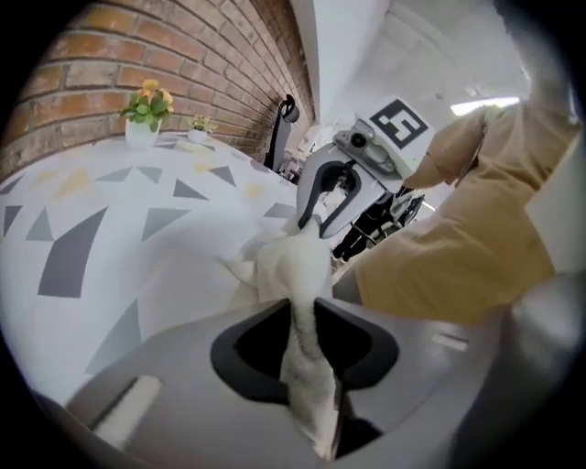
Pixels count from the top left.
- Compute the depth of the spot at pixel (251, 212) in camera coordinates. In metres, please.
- It's roughly 0.239 metres from the lens.
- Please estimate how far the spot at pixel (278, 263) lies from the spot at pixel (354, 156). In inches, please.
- Best guess: 5.9 inches.
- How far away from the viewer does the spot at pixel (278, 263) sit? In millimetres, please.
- 117 millimetres.
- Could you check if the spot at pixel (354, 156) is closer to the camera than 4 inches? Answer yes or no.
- No
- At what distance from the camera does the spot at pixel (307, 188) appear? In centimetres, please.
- Roughly 15.0 centimetres from the viewpoint.
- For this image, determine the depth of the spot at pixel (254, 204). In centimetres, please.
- Looks like 26.3 centimetres.
